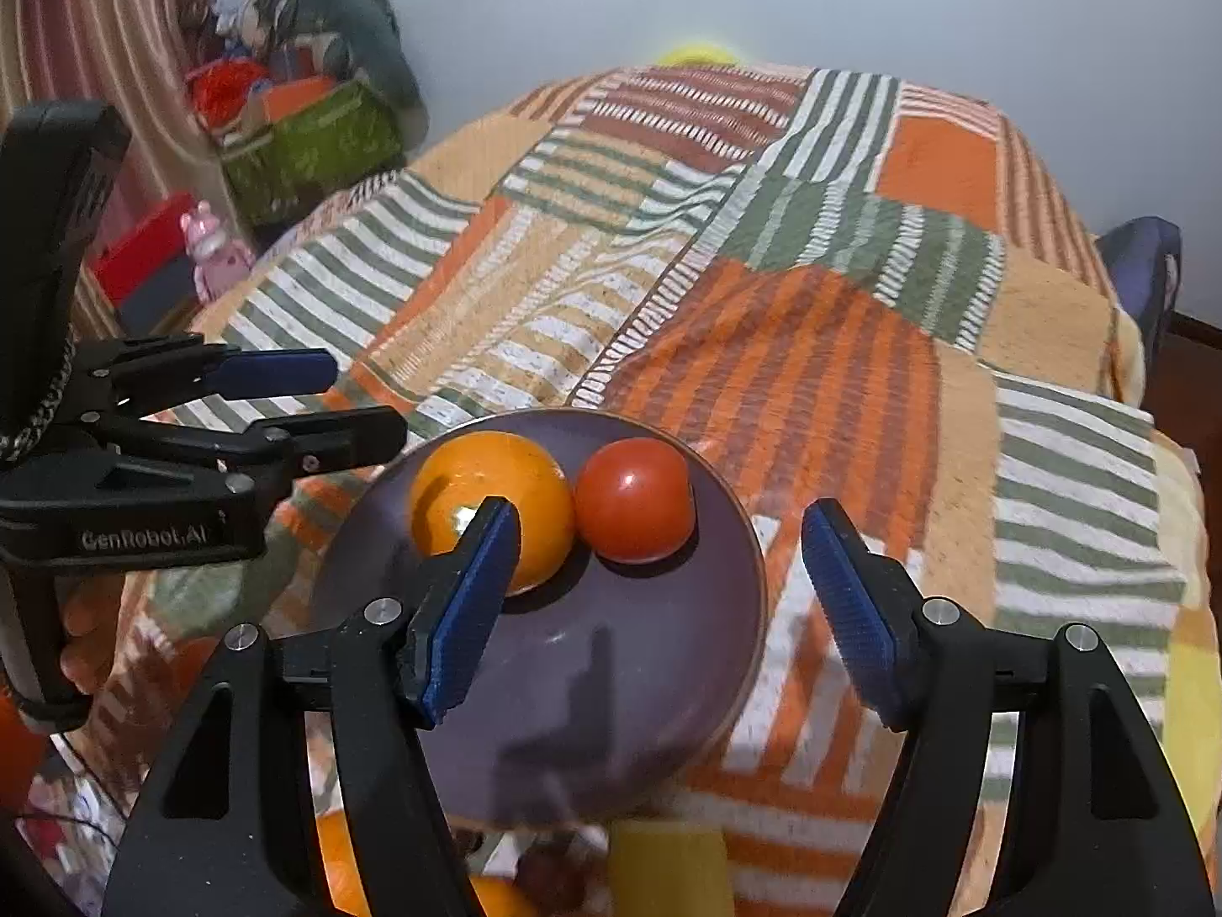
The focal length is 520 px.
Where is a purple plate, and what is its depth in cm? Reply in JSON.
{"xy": [589, 672], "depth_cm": 17.0}
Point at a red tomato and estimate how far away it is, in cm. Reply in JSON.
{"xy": [633, 501], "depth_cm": 18.5}
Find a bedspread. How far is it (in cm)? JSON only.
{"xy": [823, 344], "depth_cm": 29.5}
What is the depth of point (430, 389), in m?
0.292
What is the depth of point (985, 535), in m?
0.188
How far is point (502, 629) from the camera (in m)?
0.184
